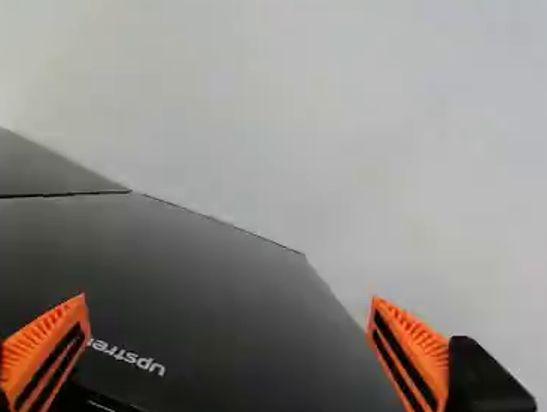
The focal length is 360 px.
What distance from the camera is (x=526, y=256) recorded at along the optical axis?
987 millimetres

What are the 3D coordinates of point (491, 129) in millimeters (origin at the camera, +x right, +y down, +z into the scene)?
(530, -186, 972)

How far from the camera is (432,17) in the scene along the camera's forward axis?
95.6 cm

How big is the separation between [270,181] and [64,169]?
493 millimetres

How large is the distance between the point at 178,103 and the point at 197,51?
0.456 ft

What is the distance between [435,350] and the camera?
0.141 m

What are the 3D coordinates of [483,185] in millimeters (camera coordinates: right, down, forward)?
(518, -47, 975)

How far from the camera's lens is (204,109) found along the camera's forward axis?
925 mm

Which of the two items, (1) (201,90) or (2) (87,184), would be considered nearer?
(2) (87,184)

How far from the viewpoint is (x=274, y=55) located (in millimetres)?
933

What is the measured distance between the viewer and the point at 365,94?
95.0cm

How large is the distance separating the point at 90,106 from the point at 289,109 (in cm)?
52.4

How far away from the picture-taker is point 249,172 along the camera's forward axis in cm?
93.7

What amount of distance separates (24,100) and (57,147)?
15.0cm

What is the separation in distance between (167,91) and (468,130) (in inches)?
30.03

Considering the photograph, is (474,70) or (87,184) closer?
(87,184)

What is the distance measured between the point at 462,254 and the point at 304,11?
730 mm

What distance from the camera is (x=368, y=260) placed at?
3.130 ft

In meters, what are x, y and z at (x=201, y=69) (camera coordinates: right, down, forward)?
(-0.186, -0.349, 0.922)

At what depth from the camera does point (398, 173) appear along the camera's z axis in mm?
961

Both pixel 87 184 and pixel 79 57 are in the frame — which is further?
pixel 79 57
